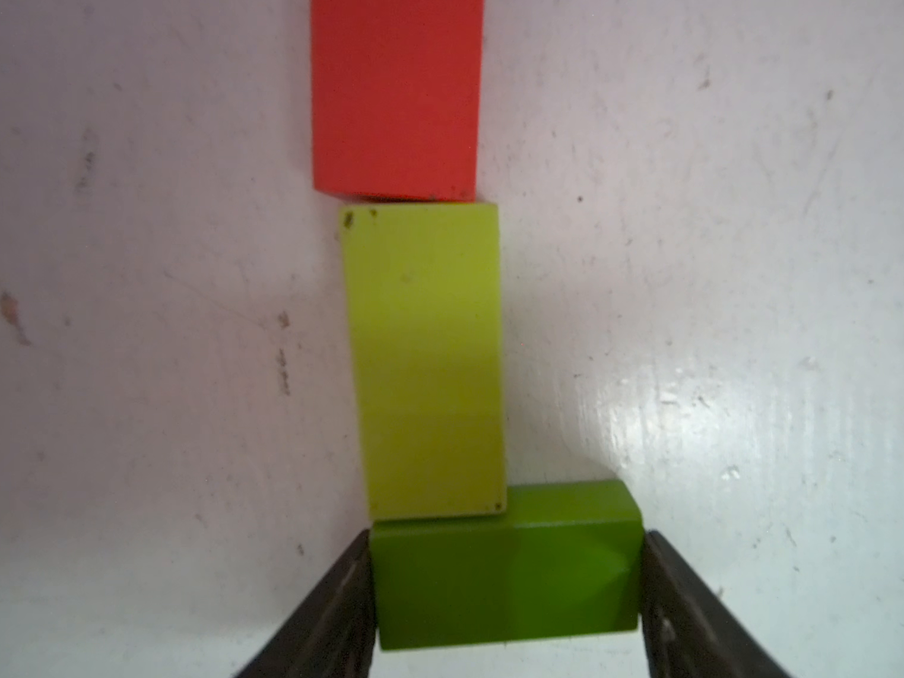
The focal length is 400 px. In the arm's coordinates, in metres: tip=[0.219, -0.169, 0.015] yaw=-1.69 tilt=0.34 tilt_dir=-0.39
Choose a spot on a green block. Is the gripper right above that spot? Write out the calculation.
Green block: pixel (529, 573)
Where the gripper would land: (506, 553)
Error right in the picture ~ 0.004 m
Error up in the picture ~ 0.002 m
Picture right, in the arm's axes = (cos(yaw), sin(yaw)) = (cos(-1.69), sin(-1.69)) = (-0.119, -0.993)
Picture up, in the arm's axes = (-sin(yaw), cos(yaw)) = (0.993, -0.119)
Move = error right * picture right + error up * picture up = 0.004 * (-0.119, -0.993) + 0.002 * (0.993, -0.119) = (0.002, -0.004) m
New position = tip + move = (0.219, -0.169) + (0.002, -0.004) = (0.221, -0.173) m
Distance to move = sqrt(0.002**2 + (-0.004)**2) = 0.004 m
Lined up (within 0.02 m)? 0.004 < 0.02, so yes
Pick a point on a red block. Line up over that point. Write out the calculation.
Red block: pixel (395, 31)
Where the gripper would land: (506, 553)
Error right in the picture ~ -0.020 m
Error up in the picture ~ 0.101 m
Picture right, in the arm's axes = (cos(yaw), sin(yaw)) = (cos(-1.69), sin(-1.69)) = (-0.119, -0.993)
Picture up, in the arm's axes = (-sin(yaw), cos(yaw)) = (0.993, -0.119)
Move = error right * picture right + error up * picture up = -0.020 * (-0.119, -0.993) + 0.101 * (0.993, -0.119) = (0.103, 0.008) m
New position = tip + move = (0.219, -0.169) + (0.103, 0.008) = (0.322, -0.161) m
Distance to move = sqrt(0.103**2 + 0.008**2) = 0.103 m
Lined up before moving (within 0.02 m)? 0.103 >= 0.02, so no
